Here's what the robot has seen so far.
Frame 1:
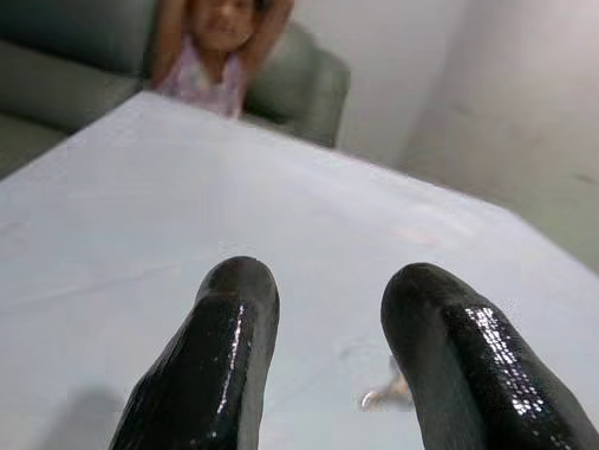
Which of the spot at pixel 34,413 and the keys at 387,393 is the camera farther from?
keys at 387,393
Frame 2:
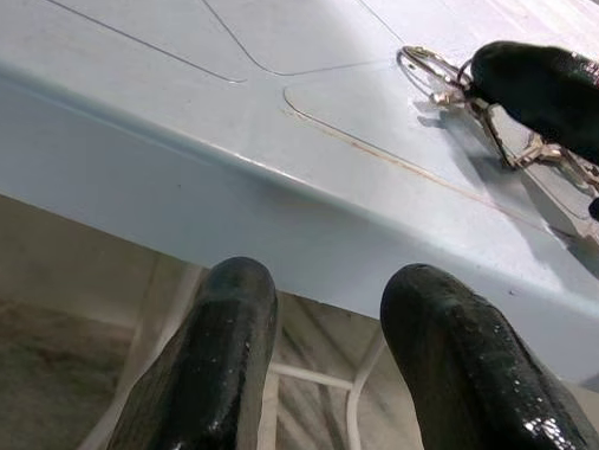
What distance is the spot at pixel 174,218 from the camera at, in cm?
13.4
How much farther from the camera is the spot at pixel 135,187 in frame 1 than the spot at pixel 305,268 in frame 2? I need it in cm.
26.4
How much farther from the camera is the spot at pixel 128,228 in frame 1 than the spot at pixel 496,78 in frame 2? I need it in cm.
12.9
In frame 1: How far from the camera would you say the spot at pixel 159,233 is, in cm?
34.1
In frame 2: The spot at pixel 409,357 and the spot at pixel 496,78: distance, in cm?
15.5
